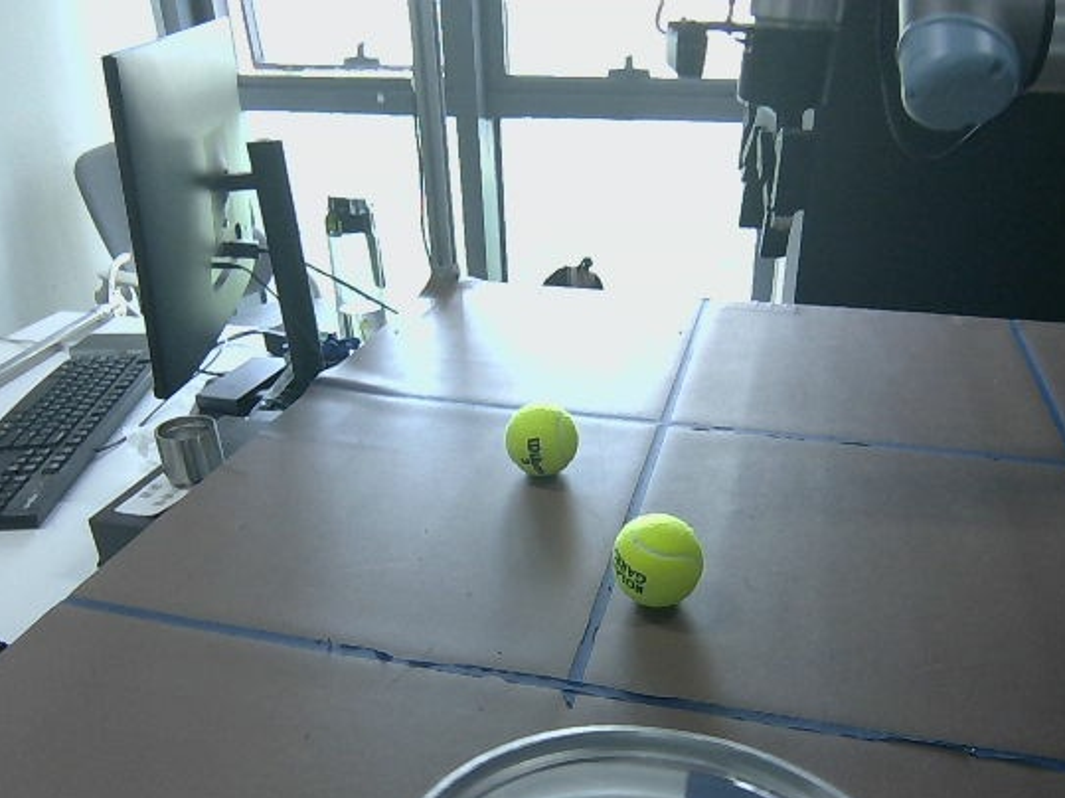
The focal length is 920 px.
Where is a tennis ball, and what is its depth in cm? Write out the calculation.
Position in the image: (658, 563)
Edges: (657, 514), (657, 605)
Size in pixels = 605 - 514 = 91 px
Actual size ≈ 6.7 cm
Distance from the camera = focal length × actual size / size in pixels = 920 × 6.7 / 91 = 67.7 cm
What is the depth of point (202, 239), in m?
1.152
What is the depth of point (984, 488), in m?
0.853
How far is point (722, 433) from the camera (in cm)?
94.4
